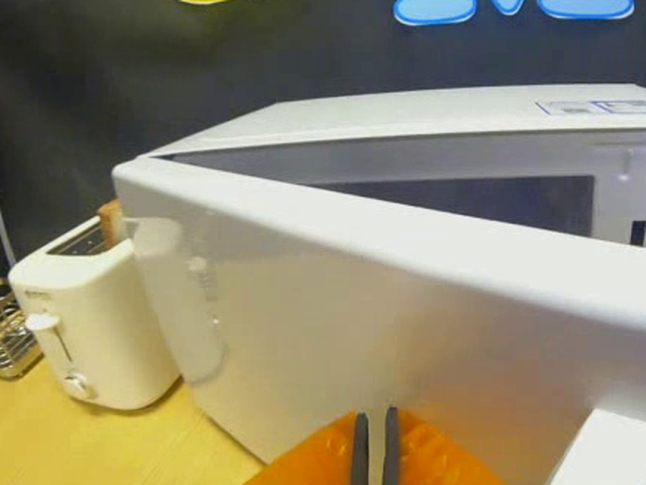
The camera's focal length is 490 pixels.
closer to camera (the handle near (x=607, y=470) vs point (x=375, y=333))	handle near (x=607, y=470)
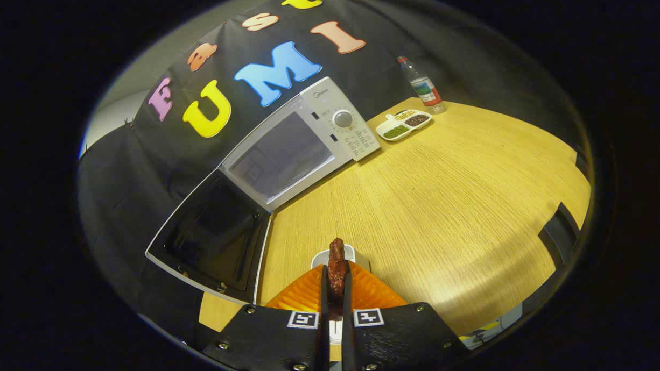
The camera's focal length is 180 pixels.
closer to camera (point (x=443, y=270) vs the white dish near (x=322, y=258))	point (x=443, y=270)
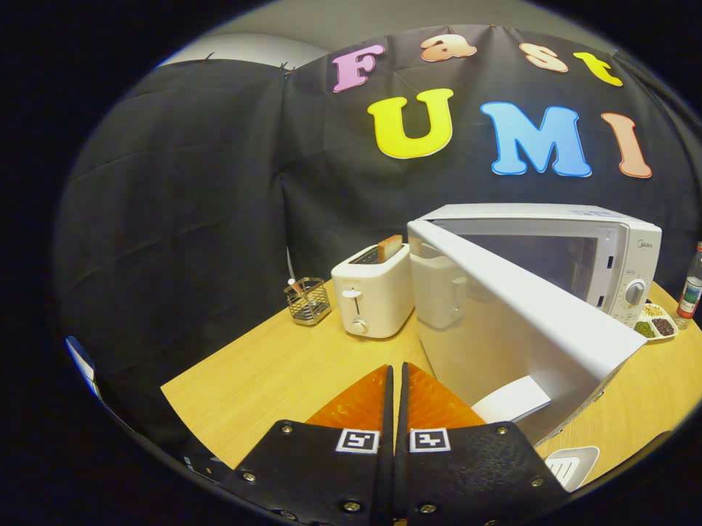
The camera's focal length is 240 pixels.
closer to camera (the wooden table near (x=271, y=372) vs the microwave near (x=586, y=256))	microwave
